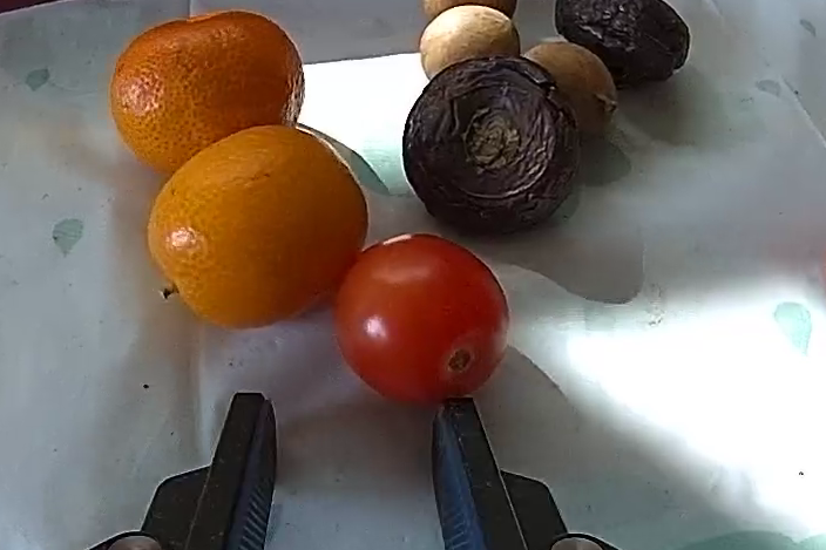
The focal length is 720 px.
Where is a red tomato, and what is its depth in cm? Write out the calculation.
Pixel: (422, 316)
Edge pixels: (336, 318), (507, 318)
Size in pixels = 507 − 336 = 171 px
Actual size ≈ 2.9 cm
Distance = focal length × actual size ÷ size in pixels = 720 × 2.9 ÷ 171 = 12.2 cm
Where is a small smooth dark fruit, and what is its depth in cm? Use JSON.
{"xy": [624, 25], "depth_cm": 16.5}
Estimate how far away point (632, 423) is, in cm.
13.0
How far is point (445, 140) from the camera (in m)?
0.15
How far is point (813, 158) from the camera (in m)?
0.17
